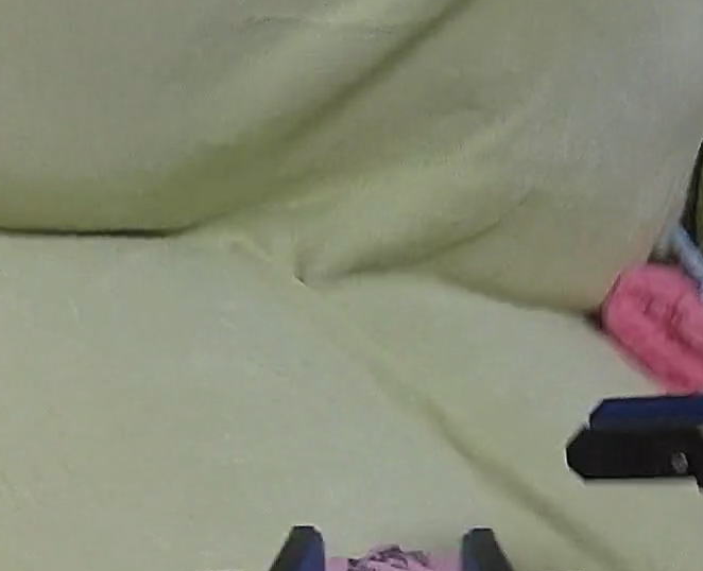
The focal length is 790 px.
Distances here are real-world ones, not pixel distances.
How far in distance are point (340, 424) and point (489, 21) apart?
351 mm

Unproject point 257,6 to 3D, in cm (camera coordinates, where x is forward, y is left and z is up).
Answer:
(50.6, 6.4, 18.6)

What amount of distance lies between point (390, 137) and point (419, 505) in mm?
326

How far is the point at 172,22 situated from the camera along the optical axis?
1.562ft

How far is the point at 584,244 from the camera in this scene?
80.3 cm

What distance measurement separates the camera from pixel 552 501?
1.649 ft

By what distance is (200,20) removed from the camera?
488 mm

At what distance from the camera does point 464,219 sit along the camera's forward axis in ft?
2.277

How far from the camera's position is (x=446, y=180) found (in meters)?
0.670

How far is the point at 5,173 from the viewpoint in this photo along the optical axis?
0.469m

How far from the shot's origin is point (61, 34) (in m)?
0.435

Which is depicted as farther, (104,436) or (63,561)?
(104,436)

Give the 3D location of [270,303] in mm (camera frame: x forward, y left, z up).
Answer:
(581, 59, -12)

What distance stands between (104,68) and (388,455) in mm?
295

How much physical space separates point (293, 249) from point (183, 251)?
0.319 feet

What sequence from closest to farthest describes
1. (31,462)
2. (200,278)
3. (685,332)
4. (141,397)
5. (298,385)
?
(31,462) < (141,397) < (298,385) < (200,278) < (685,332)

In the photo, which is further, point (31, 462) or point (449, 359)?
point (449, 359)

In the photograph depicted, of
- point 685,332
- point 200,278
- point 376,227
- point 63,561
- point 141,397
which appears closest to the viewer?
point 63,561

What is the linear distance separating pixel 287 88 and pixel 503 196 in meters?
0.241

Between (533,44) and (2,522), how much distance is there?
0.552 m

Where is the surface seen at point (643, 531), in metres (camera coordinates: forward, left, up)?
(0.518, -0.207, -0.172)

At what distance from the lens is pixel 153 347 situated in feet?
1.487

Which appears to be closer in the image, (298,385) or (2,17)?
(2,17)
